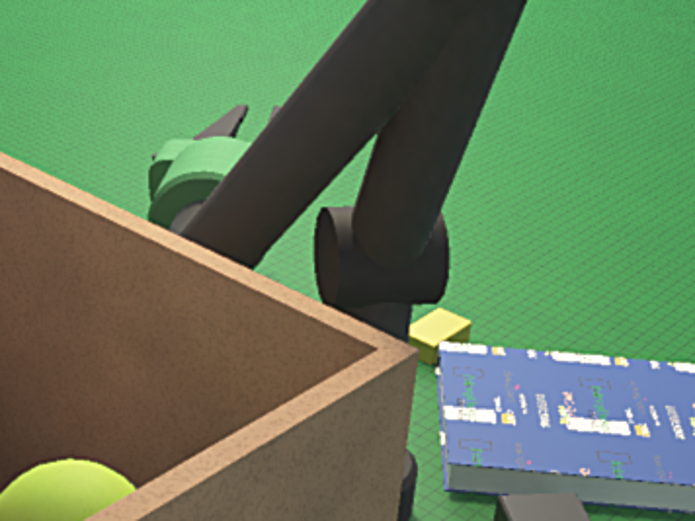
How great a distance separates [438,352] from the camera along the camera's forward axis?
87.2 cm

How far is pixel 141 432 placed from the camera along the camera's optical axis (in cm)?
57.0

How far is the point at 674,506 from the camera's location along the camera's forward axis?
0.76 metres

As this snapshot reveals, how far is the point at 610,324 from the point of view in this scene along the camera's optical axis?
3.122 feet

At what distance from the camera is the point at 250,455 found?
0.40 meters

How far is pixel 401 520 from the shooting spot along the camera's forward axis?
70.9cm

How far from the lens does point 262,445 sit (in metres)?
0.40

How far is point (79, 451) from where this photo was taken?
0.61 meters

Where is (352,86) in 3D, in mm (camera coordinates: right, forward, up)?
(2, 540, 72)

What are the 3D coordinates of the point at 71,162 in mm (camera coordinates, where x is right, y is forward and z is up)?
(-242, 1130, 86)

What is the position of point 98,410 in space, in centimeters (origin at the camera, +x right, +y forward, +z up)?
(-11.4, 58.6, -6.9)

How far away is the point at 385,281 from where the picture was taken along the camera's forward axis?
0.64 metres
